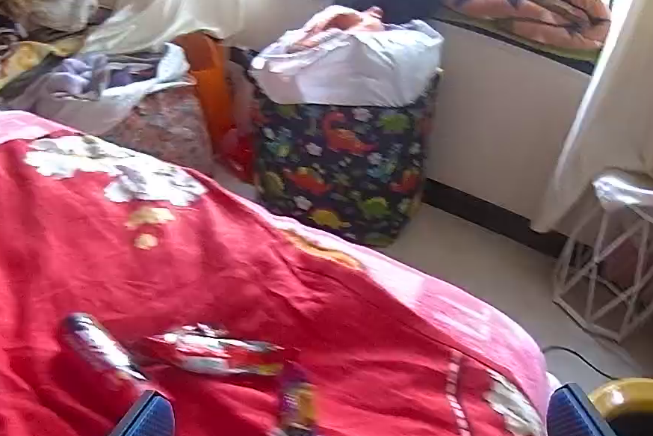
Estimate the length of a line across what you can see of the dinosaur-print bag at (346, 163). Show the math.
Real size ≈ 49.7 cm
Endpoints: (256, 166), (424, 161)
Size in pixels = √((424 - 256)² + (166 - 161)²) = 168 px
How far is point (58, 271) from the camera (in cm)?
30.9
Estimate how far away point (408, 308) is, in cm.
35.0
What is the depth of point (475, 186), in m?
1.535
